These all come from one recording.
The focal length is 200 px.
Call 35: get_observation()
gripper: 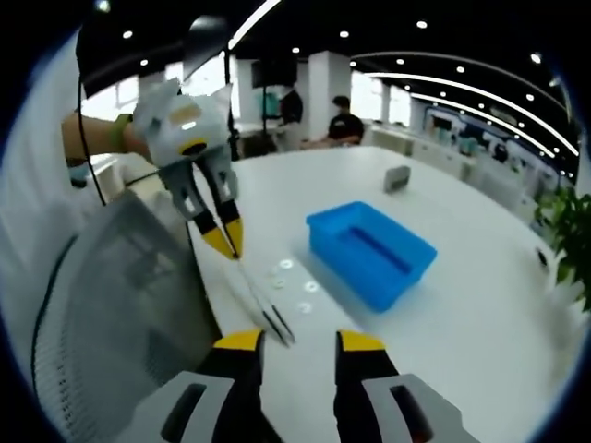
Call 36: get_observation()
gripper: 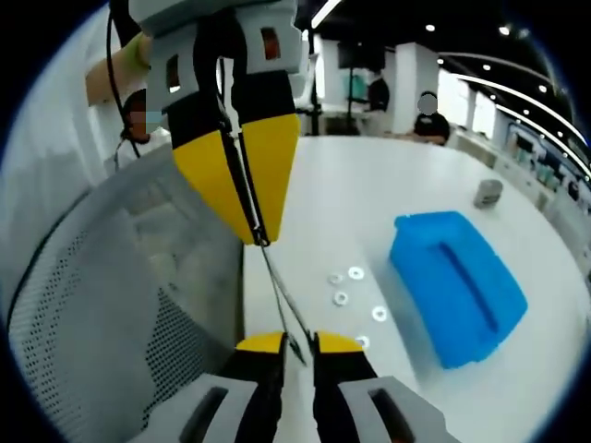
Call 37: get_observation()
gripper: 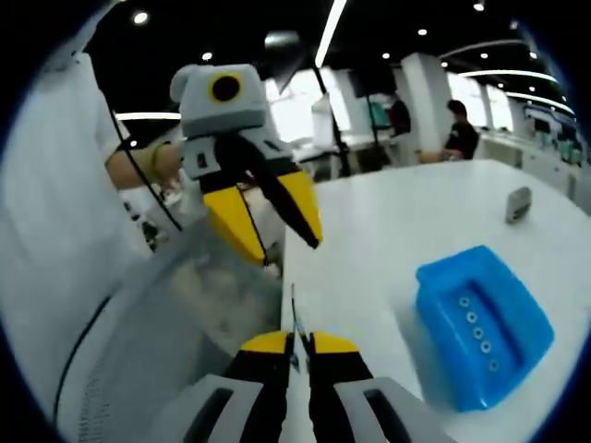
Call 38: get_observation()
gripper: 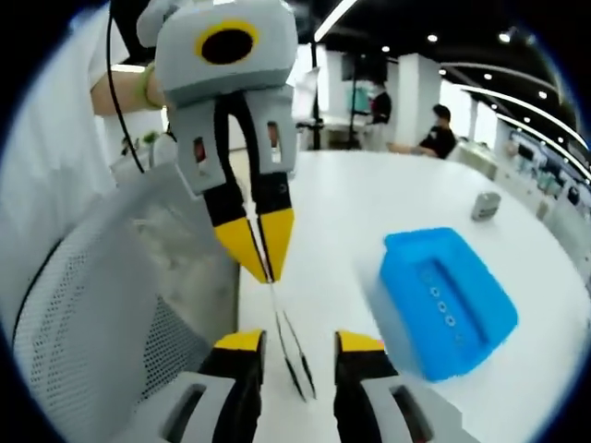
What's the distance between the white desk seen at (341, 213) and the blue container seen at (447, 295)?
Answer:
Approximately 8.7 inches
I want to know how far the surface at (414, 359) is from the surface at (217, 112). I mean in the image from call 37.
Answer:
Approximately 11.4 inches
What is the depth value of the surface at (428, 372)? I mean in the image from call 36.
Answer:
Approximately 4.4 inches
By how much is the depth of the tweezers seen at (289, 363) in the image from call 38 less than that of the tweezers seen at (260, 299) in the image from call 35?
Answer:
3.3 inches
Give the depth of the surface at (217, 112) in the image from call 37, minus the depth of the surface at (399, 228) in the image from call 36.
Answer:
-2.3 inches
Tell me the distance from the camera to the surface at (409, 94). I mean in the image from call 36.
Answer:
Approximately 98.5 inches
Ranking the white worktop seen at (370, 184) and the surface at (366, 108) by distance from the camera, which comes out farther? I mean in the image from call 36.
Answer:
The surface at (366, 108)
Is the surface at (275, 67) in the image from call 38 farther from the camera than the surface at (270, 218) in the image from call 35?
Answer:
Nope
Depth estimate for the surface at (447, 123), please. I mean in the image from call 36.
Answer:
Approximately 54.8 inches
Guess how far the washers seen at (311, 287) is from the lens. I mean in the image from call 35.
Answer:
Approximately 9.8 inches
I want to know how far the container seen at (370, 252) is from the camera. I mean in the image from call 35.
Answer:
Approximately 11.9 inches
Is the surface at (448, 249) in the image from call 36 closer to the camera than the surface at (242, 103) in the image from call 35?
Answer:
Yep
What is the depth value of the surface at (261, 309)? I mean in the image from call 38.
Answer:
Approximately 7.6 inches
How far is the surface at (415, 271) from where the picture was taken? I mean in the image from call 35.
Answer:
Approximately 7.7 inches
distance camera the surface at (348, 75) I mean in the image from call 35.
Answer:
Approximately 117.3 inches
